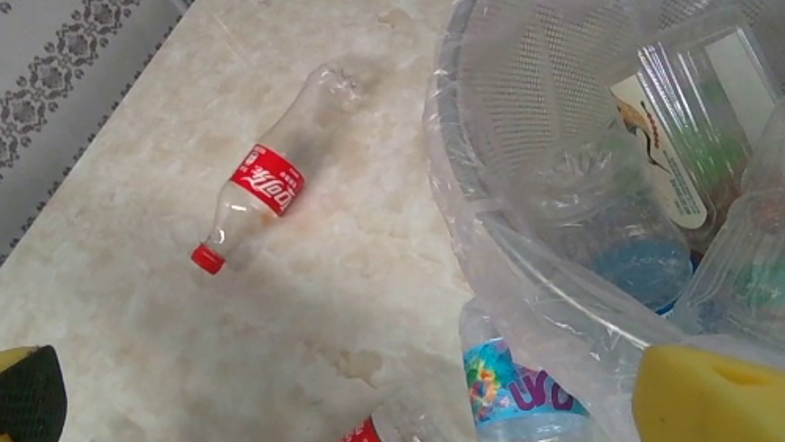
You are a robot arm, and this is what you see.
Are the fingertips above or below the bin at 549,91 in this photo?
below
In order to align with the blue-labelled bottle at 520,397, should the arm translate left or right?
right
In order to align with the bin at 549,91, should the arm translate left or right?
right
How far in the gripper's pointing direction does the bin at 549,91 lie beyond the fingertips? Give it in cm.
24.3
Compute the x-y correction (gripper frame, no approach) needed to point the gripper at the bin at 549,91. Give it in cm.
right by 11.1, then down by 4.7
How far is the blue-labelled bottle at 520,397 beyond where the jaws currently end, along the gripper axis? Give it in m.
0.198
